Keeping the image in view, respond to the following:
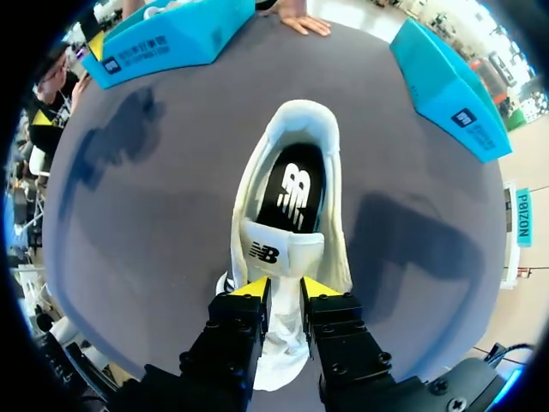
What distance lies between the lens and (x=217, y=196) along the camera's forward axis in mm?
203

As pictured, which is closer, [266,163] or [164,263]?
[266,163]

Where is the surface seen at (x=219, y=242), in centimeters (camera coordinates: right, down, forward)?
(-7.8, 3.6, 19.7)

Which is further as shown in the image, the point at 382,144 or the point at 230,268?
the point at 382,144

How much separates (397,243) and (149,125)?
1.373 feet

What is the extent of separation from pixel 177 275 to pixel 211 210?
0.311 feet

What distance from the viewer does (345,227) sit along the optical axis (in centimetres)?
21.4

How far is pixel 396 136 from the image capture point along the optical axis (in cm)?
24.2

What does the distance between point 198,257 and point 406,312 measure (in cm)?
31.7

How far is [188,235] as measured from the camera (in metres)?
0.193

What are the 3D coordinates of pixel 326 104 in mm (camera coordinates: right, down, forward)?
(60, -161, 233)

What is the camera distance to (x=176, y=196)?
0.646 feet

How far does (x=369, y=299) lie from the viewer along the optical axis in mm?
207

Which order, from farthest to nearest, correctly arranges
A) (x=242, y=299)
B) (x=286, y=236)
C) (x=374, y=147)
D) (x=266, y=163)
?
1. (x=374, y=147)
2. (x=266, y=163)
3. (x=286, y=236)
4. (x=242, y=299)

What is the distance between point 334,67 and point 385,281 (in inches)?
14.61

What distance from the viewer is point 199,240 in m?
0.194

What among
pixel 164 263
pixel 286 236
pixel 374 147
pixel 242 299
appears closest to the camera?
pixel 242 299

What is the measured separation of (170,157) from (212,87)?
0.131 m

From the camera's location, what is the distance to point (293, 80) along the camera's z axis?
0.768ft

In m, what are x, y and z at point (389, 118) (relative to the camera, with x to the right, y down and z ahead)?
(0.179, -0.159, 0.246)

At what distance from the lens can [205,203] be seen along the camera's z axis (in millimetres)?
200

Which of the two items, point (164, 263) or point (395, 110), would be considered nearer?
point (164, 263)

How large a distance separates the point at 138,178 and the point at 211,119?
0.137m
